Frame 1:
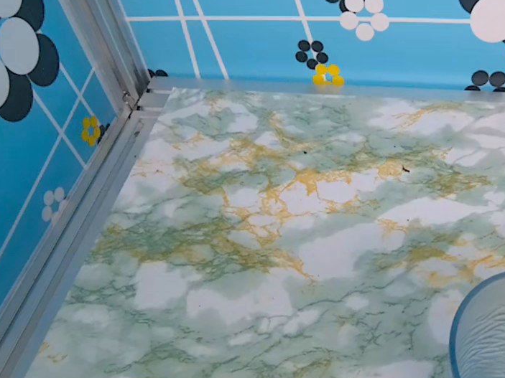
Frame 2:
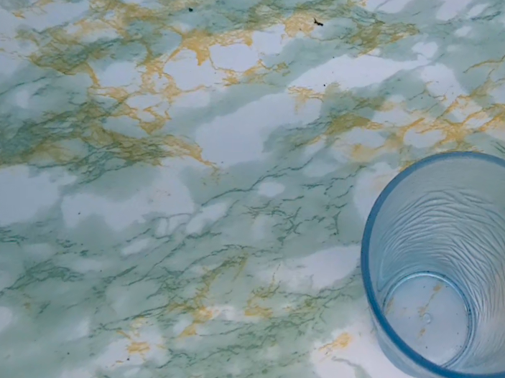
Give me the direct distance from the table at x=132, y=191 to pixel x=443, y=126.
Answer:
around 224 mm
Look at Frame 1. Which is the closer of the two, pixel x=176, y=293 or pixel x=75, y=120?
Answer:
pixel x=176, y=293
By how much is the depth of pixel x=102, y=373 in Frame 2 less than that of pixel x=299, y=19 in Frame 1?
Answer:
214 mm
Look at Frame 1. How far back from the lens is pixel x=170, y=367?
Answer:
around 390 mm
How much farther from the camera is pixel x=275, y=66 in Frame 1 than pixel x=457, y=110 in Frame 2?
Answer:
248 mm
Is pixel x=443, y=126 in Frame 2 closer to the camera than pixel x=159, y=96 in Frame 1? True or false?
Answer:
true
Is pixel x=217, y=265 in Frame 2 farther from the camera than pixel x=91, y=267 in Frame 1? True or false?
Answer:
false
